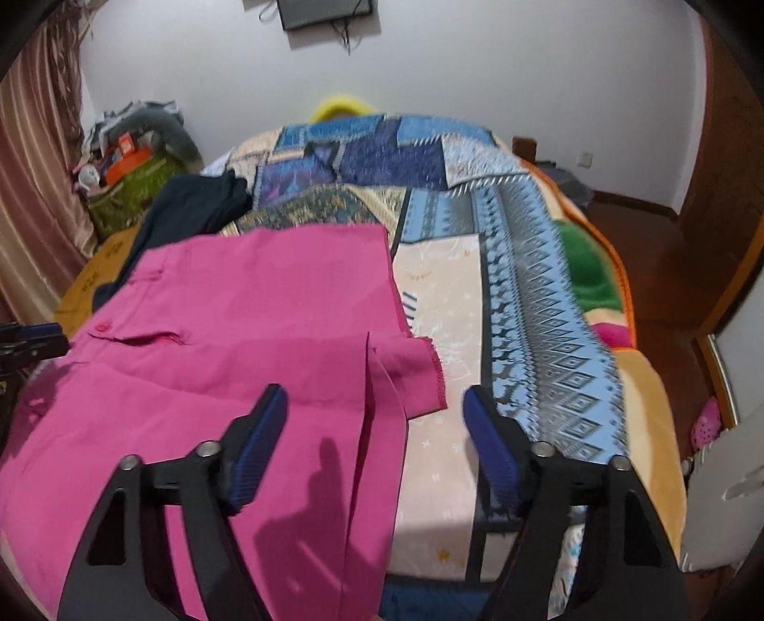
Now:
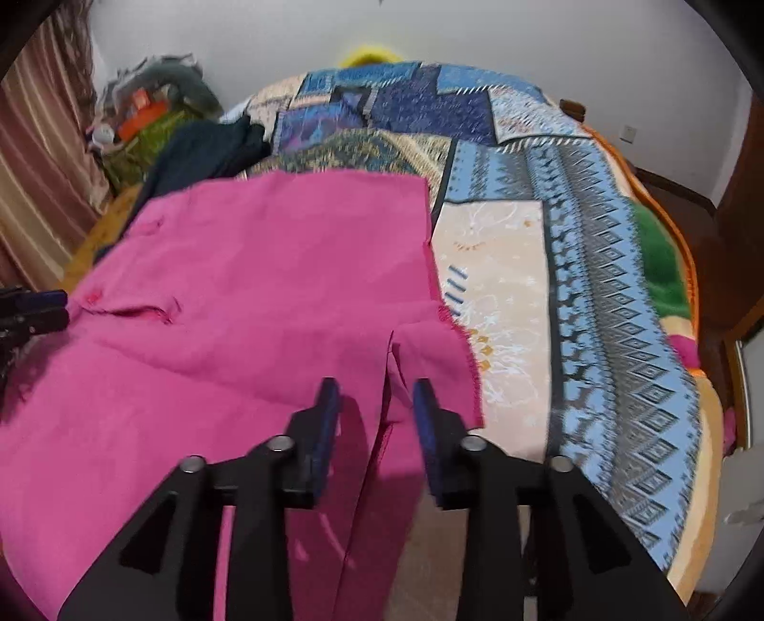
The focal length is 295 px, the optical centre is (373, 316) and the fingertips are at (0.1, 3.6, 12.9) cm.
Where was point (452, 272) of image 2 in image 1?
[405, 296]
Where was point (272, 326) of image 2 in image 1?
[266, 348]
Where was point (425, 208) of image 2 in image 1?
[385, 250]
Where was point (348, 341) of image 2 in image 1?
[331, 356]
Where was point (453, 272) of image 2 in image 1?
[406, 296]
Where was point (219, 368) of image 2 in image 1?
[220, 383]
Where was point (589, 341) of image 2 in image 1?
[516, 335]
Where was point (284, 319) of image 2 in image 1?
[277, 342]
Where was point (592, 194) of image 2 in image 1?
[525, 222]
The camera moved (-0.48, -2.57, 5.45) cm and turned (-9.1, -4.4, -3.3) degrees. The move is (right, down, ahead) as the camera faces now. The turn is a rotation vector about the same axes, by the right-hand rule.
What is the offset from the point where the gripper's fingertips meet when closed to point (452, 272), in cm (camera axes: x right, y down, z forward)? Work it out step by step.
In image 1: (405, 296)
Lens distortion: too large to triangulate
Depth: about 20.2 cm
Right of the camera: about 5.6 cm
Down from the camera: about -3.2 cm
Offset = (right, down, depth) - fingertips = (5.6, -3.2, 20.2) - (0.1, 3.6, 12.9) = (5.5, -6.8, 7.3) cm
If I closed now, would that point be between the fingertips? no
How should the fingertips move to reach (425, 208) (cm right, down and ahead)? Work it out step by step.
In image 1: (385, 250)
Lens distortion: too large to triangulate
Depth: about 23.4 cm
Right of the camera: about 4.3 cm
Down from the camera: about -9.1 cm
Offset = (right, down, depth) - fingertips = (4.3, -9.1, 23.4) - (0.1, 3.6, 12.9) = (4.2, -12.7, 10.5) cm
If I closed now, would that point be between the fingertips? no
